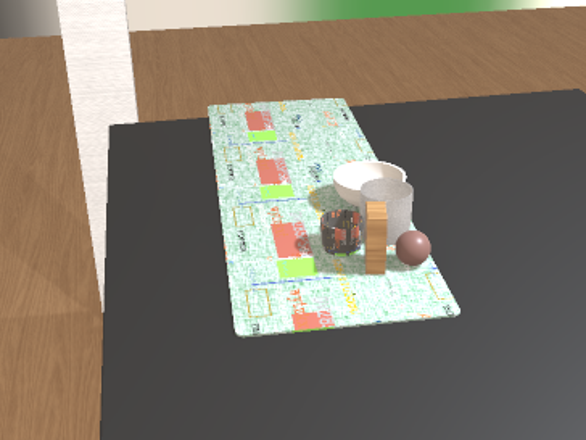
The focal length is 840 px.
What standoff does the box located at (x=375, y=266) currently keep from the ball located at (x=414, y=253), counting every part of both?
1.1 centimeters
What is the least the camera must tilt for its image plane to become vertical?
28°
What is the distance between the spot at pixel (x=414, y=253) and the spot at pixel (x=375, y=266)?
4.4 centimeters
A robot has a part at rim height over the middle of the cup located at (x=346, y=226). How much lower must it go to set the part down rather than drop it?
3.1 centimeters
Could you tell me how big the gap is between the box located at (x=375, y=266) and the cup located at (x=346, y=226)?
1.0 centimeters
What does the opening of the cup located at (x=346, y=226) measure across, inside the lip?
4.6 centimeters
